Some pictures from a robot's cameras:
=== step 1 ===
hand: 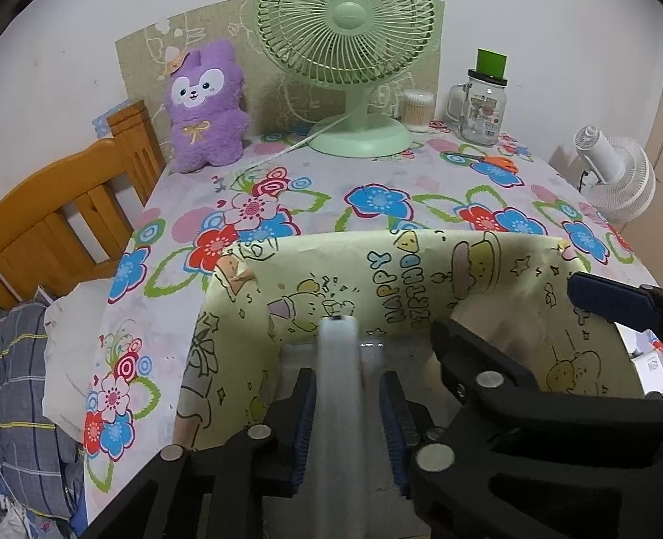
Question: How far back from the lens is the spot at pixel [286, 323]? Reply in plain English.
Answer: The depth is 17.4 cm.

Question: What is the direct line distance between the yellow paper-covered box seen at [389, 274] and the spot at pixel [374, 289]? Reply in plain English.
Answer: About 1.3 cm apart.

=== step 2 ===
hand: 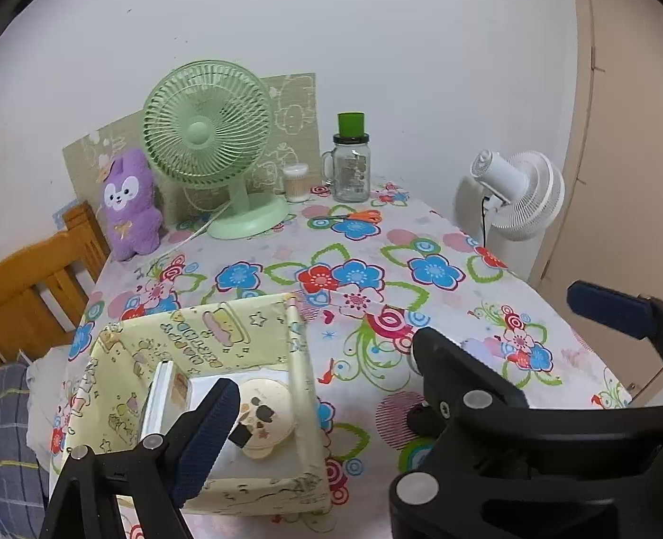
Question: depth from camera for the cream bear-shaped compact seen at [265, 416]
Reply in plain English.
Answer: 22.8 cm, roughly.

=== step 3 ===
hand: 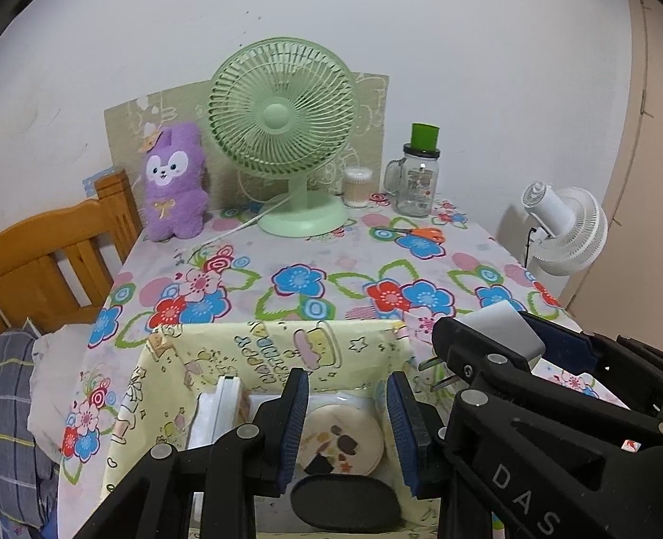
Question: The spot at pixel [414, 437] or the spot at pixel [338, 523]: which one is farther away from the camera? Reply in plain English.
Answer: That's the spot at pixel [338, 523].

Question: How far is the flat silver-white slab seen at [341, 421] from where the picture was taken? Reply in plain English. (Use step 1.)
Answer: Around 12.1 cm.

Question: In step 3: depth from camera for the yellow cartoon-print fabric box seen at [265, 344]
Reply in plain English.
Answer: That's 20.8 cm.

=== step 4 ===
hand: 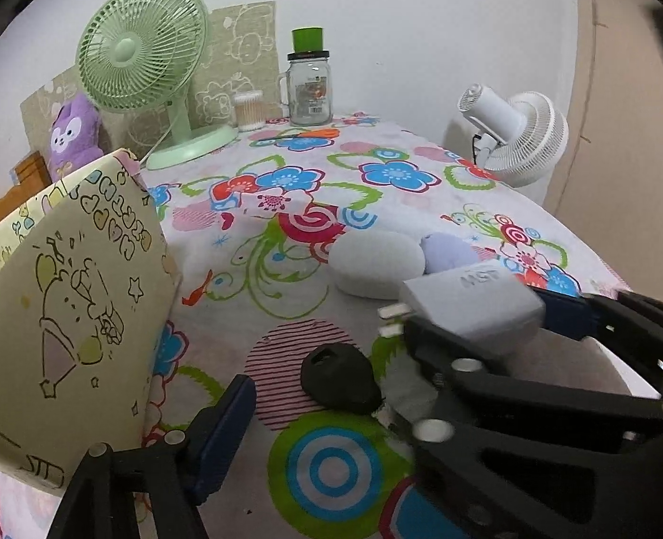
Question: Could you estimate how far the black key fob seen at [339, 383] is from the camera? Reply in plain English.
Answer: Its depth is about 11.7 cm.

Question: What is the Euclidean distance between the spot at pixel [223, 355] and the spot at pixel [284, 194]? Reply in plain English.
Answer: Estimated: 17.0 cm.

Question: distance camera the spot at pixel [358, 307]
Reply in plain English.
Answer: Estimated at 15.6 cm.

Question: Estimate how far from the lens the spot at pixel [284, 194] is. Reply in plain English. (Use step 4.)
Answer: 26.4 cm from the camera.

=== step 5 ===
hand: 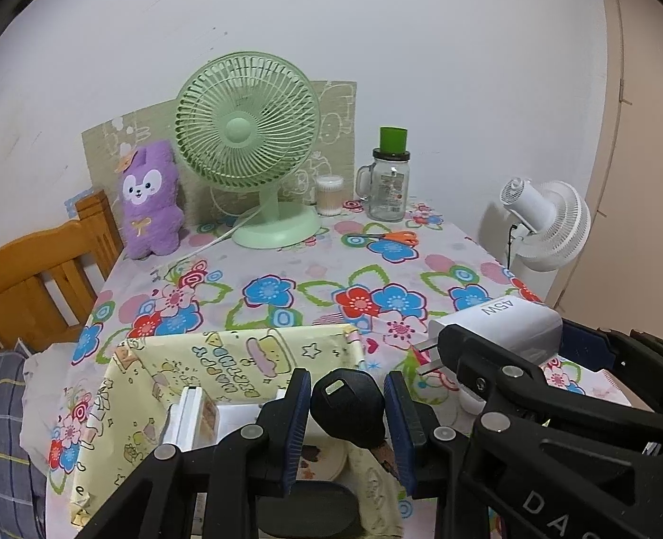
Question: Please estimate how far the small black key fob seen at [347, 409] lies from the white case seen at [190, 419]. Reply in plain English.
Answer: Approximately 15.2 cm.

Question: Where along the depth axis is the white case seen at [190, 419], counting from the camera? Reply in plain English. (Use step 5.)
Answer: Approximately 18.5 cm.

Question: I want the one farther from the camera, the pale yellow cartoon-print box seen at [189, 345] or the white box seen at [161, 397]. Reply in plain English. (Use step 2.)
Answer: The pale yellow cartoon-print box lies farther out.

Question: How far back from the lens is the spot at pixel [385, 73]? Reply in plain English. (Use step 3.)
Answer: I'd say 51.5 cm.

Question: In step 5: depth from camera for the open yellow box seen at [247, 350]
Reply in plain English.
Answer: About 20.6 cm.

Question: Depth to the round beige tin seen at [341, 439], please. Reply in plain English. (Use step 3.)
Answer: That's 20.6 cm.

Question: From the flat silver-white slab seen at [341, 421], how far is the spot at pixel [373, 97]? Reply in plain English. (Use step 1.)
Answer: About 57.1 cm.

